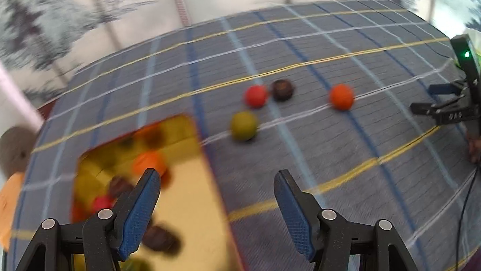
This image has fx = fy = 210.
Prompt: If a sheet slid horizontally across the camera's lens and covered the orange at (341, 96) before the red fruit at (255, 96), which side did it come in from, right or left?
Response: right

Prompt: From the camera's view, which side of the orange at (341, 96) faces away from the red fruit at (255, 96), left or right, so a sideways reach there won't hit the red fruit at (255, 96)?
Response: right

